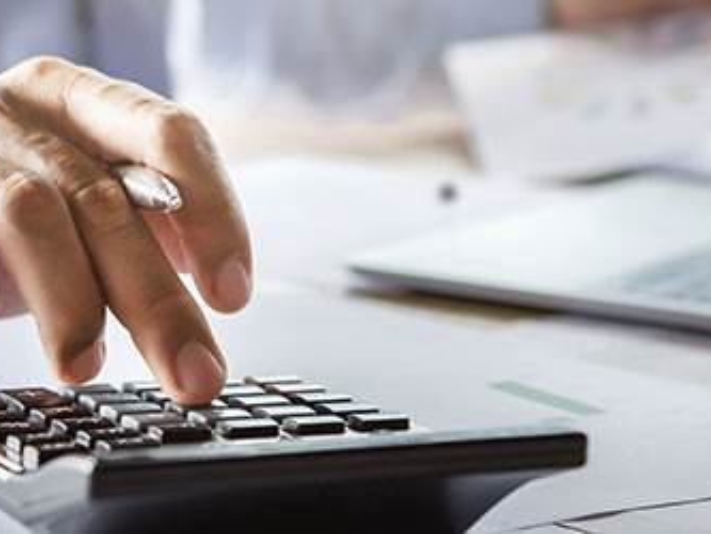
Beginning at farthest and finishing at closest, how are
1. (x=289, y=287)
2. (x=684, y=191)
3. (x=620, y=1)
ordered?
(x=620, y=1) → (x=684, y=191) → (x=289, y=287)

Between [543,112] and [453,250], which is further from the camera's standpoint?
[543,112]

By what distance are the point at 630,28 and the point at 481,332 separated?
58cm

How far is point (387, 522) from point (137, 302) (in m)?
0.13

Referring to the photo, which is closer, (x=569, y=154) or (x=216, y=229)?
(x=216, y=229)

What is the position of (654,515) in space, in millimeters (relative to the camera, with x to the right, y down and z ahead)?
(89, 74, 449)

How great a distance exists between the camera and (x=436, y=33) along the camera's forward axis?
1.33 metres

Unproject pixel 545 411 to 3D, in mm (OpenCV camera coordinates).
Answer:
(72, 54, 566)

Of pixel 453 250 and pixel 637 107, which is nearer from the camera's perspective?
pixel 453 250

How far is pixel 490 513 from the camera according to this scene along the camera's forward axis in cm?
45

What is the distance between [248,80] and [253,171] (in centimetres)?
22

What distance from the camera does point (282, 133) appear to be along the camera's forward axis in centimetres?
128

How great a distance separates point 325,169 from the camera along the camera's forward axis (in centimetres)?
109

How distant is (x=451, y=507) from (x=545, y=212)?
537 mm

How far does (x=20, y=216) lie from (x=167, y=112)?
0.24ft

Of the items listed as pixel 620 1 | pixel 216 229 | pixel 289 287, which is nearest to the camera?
pixel 216 229

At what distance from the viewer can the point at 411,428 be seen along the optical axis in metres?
0.44

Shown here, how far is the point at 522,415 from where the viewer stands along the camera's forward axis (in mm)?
559

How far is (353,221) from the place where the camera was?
929mm

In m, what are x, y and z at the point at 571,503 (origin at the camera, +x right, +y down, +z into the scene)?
(0.07, 0.07, 0.46)

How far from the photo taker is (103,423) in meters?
0.43

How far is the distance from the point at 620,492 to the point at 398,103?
0.86 metres

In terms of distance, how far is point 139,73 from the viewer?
100 cm
